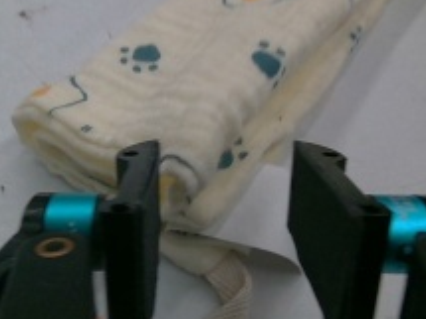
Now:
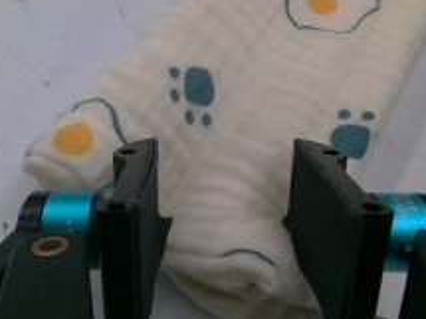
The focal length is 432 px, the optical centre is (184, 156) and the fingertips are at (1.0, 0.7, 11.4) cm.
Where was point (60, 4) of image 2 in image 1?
[59, 25]
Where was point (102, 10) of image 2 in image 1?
[93, 32]
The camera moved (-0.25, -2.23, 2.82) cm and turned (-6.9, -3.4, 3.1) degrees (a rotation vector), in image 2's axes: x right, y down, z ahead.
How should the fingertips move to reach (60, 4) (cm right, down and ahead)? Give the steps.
In image 1: (59, 25)
Lens distortion: small
Without the rotation = (59, 25) rotated by (6.9, 3.4, -3.1) degrees = (73, -25)
Disparity in y = -25 - 4 = -29 px
Pixels from centre = -25 - 156 = -181 px
Depth = (focal length * move down - pixels from centre * move ahead) / disparity = (432 * (-2.23) - (-181) * 2.82) / (-29) = (-963.36 - (-510.42)) / (-29) = -452.94 / (-29) = 15.6 cm
Right of the camera = (x - centre x) * depth / focal length = (60 - 184) * 15.6 / 432 = -4.5 cm
Down from the camera = (y - centre y) * depth / focal length = (4 - 156) * 15.6 / 432 = -5.5 cm
Offset = (right, down, depth) - fingertips = (-4.5, -5.5, 15.6) - (1.0, 0.7, 11.4) = (-5.5, -6.2, 4.2) cm
Would closing now pinch that exact spot? no
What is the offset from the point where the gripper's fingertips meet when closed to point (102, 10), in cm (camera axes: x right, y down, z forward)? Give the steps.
In image 1: (93, 32)
Lens distortion: small
Without the rotation = (93, 32) rotated by (6.9, 3.4, -3.1) degrees = (108, -20)
Disparity in y = -20 - 10 = -30 px
Pixels from centre = -20 - 156 = -176 px
Depth = (focal length * move down - pixels from centre * move ahead) / disparity = (432 * (-2.23) - (-176) * 2.82) / (-30) = (-963.36 - (-496.32)) / (-30) = -467.04 / (-30) = 15.6 cm
Right of the camera = (x - centre x) * depth / focal length = (102 - 184) * 15.6 / 432 = -3.0 cm
Down from the camera = (y - centre y) * depth / focal length = (10 - 156) * 15.6 / 432 = -5.3 cm
Offset = (right, down, depth) - fingertips = (-3.0, -5.3, 15.6) - (1.0, 0.7, 11.4) = (-4.0, -6.0, 4.2) cm
Would closing now pinch that exact spot? no
